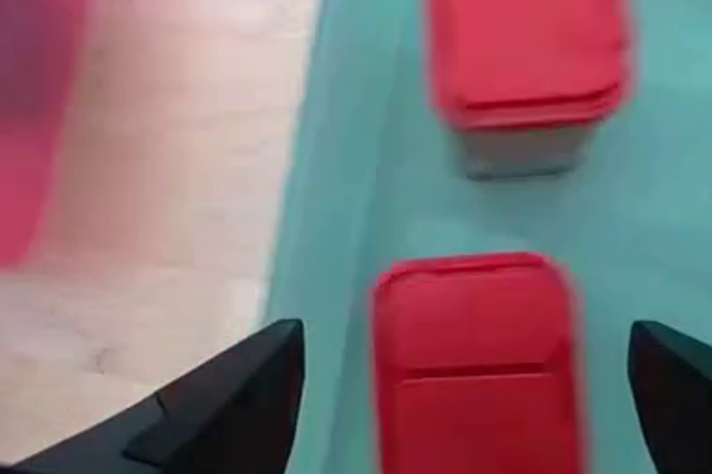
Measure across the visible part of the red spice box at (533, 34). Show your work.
Real span ~ 4.5 cm
Endpoints: (430, 36), (625, 33)
Span in pixels = sqrt((625 - 430)**2 + (36 - 33)**2) = 195 px
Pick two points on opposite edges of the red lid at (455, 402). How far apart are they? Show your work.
Real span ~ 4.5 cm
Endpoints: (379, 407), (577, 396)
Span in pixels = sqrt((577 - 379)**2 + (407 - 396)**2) = 198 px
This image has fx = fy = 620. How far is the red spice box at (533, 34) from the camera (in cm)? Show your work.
Depth = focal length * real span / span in pixels = 620 * 4.5 / 195 = 14.3 cm
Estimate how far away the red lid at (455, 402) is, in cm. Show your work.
Depth = focal length * real span / span in pixels = 620 * 4.5 / 198 = 14.1 cm
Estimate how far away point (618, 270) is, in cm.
21.4
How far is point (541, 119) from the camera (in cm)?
14.3
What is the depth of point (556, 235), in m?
0.22
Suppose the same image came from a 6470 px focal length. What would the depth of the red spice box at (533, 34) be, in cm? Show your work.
Depth = focal length * real span / span in pixels = 6470 * 4.5 / 195 = 149.3 cm
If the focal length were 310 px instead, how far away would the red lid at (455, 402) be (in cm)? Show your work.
Depth = focal length * real span / span in pixels = 310 * 4.5 / 198 = 7.0 cm
